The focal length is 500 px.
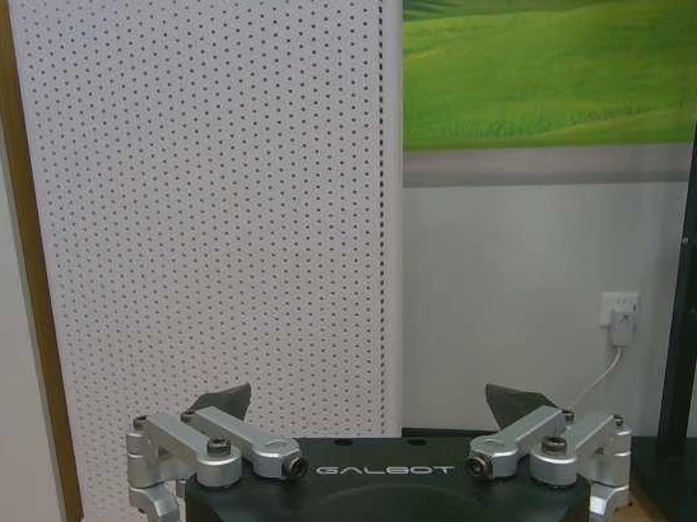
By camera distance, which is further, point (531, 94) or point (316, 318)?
point (531, 94)

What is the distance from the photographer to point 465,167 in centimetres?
117.6

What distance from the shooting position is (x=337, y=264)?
28.03 inches

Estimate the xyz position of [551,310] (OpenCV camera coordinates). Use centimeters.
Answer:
(49.2, 12.1, 121.6)

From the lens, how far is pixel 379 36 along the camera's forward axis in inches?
25.91

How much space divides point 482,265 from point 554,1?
1.946 feet

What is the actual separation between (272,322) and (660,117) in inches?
38.16

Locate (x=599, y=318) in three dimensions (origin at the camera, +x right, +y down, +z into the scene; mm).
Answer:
(605, 141, 1203)

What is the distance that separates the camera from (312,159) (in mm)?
689

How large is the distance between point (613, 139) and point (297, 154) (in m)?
0.80

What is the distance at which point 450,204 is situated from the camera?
47.11 inches

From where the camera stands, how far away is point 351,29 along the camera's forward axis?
2.159 feet

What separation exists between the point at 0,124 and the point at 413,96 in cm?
80.1

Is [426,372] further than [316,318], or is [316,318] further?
[426,372]

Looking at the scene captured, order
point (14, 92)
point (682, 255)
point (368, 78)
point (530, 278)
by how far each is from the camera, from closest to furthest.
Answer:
point (368, 78)
point (14, 92)
point (682, 255)
point (530, 278)

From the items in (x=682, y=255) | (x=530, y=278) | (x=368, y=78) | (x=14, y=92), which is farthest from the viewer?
(x=530, y=278)

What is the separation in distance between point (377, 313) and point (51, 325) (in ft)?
1.82

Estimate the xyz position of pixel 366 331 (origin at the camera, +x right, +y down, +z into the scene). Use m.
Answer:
(0.026, 0.104, 0.726)

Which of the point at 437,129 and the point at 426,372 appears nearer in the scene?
the point at 437,129

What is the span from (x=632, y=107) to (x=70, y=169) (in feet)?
3.67

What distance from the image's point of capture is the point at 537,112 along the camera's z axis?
1.14m

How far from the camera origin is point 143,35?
68.4 centimetres

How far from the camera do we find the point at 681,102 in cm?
110.0
